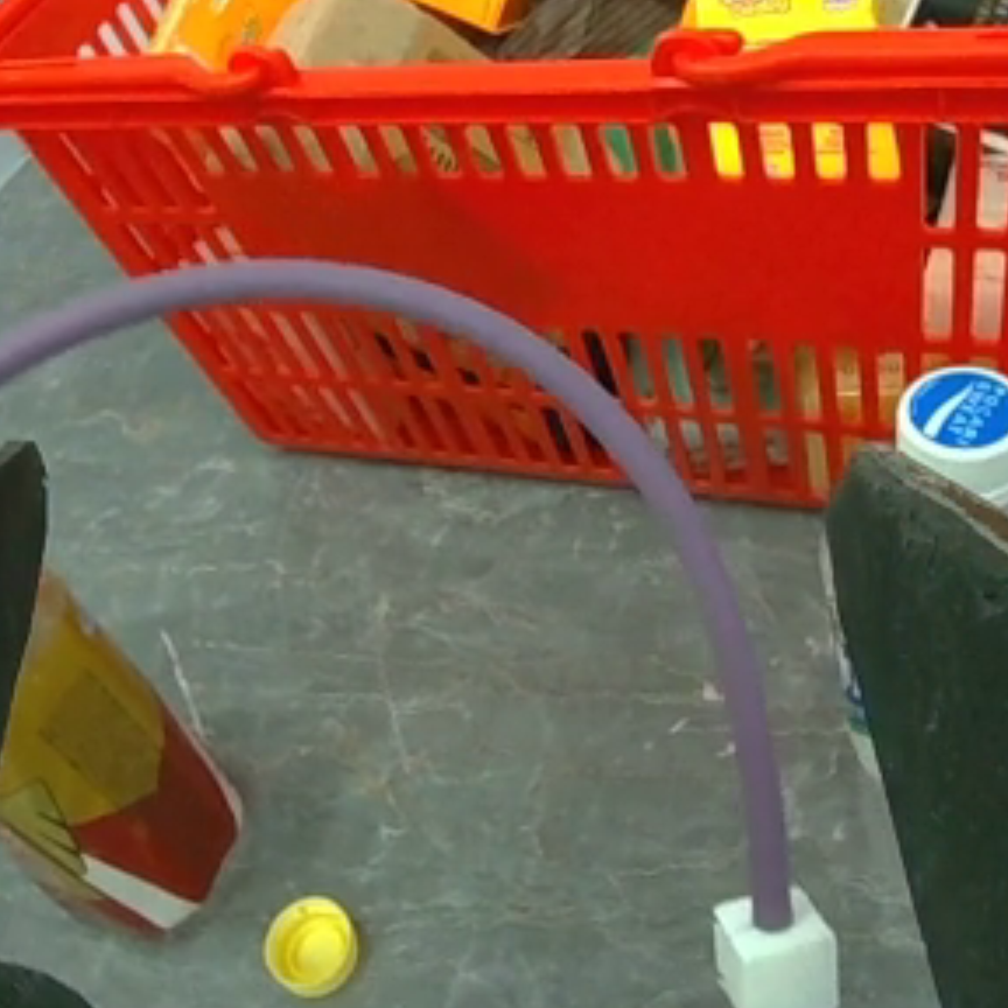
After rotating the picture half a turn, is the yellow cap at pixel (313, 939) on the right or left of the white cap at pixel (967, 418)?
right
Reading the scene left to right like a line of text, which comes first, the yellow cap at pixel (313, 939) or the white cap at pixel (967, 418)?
the yellow cap
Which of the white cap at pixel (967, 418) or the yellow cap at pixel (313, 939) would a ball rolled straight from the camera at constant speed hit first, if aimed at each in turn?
the white cap
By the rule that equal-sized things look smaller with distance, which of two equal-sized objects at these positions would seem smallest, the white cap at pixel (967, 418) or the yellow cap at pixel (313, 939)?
the yellow cap
